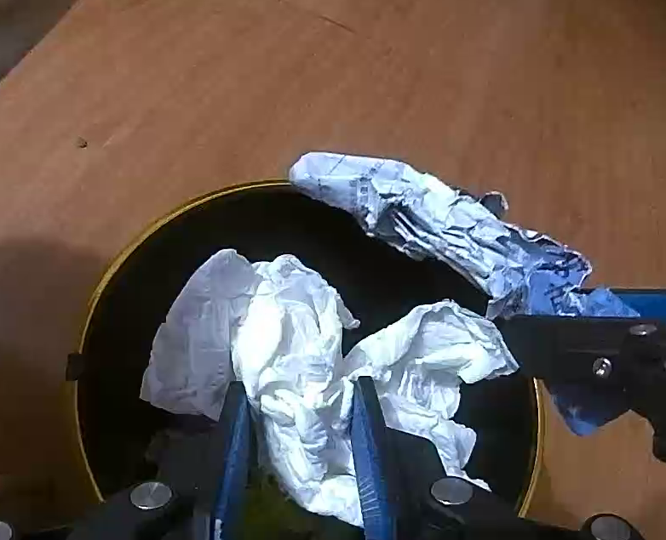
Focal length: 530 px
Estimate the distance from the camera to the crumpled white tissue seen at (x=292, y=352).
Somewhere near 12.2 centimeters.
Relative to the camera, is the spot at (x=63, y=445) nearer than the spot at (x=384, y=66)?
yes
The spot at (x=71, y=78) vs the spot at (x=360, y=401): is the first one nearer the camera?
no
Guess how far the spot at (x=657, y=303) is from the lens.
Roughly 13.6 centimeters from the viewpoint.
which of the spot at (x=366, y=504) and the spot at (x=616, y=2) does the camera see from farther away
The spot at (x=616, y=2) is farther.
